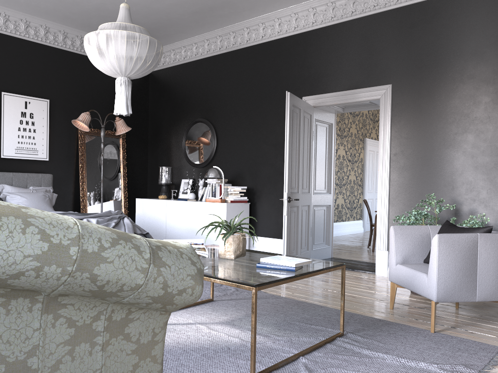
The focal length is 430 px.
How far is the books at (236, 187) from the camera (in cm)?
711.7
